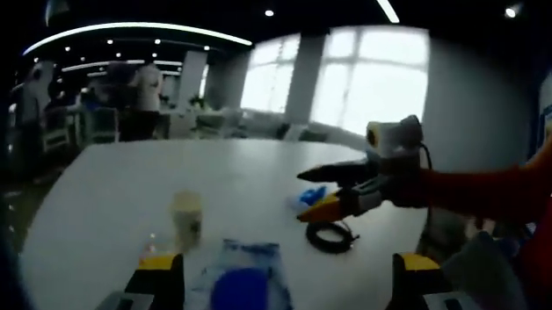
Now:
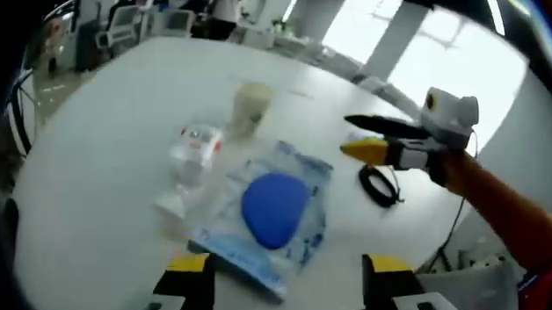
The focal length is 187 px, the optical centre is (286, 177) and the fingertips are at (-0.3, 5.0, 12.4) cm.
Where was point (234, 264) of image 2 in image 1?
out of view
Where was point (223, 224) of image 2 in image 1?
out of view
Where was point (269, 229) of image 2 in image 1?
out of view
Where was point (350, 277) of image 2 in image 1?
out of view
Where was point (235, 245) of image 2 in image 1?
out of view
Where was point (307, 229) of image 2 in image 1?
[276, 307]
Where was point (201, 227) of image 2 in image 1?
out of view
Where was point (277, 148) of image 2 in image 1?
[224, 248]
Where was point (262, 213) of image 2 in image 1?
[233, 309]
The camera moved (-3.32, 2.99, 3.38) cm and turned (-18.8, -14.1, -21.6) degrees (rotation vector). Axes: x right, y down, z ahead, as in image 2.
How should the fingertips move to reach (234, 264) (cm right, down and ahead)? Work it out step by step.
In image 1: out of view, so can't triangulate
Depth ≈ 14.4 cm
Right of the camera ≈ -4.5 cm
Down from the camera ≈ 7.5 cm
Offset = (right, down, depth) − fingertips = (-4.5, 7.5, 14.4) − (-0.3, 5.0, 12.4) = (-4.2, 2.5, 2.0) cm
If I closed now, would that point be between the fingertips? no
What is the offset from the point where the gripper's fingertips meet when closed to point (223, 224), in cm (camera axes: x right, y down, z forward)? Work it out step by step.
In image 1: out of view, so can't triangulate
Depth ≈ 18.1 cm
Right of the camera ≈ -6.5 cm
Down from the camera ≈ 4.8 cm
Offset = (right, down, depth) − fingertips = (-6.5, 4.8, 18.1) − (-0.3, 5.0, 12.4) = (-6.2, -0.2, 5.7) cm
If I closed now, would that point be between the fingertips? no
